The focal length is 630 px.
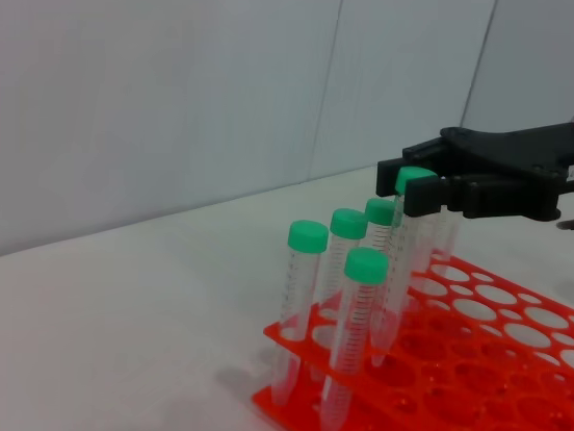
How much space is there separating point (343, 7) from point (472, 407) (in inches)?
18.64

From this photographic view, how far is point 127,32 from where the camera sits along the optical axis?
492mm

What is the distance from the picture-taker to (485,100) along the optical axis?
0.963 metres

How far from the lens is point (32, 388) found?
1.166ft

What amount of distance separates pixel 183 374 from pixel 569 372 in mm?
226

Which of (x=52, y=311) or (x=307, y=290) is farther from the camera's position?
(x=52, y=311)

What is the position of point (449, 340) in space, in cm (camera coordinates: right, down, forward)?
(9.5, 7.4, 37.2)

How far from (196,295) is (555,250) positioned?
0.419m

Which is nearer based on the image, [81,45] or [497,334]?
[497,334]

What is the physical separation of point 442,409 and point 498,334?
89 millimetres

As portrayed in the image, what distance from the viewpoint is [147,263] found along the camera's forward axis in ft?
1.652

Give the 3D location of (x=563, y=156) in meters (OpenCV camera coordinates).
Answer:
(0.148, -0.032, 0.339)

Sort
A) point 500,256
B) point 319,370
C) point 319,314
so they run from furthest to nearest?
point 500,256 → point 319,314 → point 319,370

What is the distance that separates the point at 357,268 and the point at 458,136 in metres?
0.115

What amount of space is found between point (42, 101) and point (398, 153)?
0.537m

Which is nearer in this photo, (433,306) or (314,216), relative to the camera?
(433,306)

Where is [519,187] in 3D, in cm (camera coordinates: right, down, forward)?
(12.0, -1.4, 32.8)

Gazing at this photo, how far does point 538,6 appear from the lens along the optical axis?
890mm

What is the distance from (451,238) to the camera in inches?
18.48

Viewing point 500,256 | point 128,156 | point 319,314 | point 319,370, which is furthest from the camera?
point 500,256

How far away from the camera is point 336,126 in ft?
2.452

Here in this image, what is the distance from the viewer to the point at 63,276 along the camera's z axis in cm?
46.6

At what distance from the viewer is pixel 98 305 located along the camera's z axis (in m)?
0.440
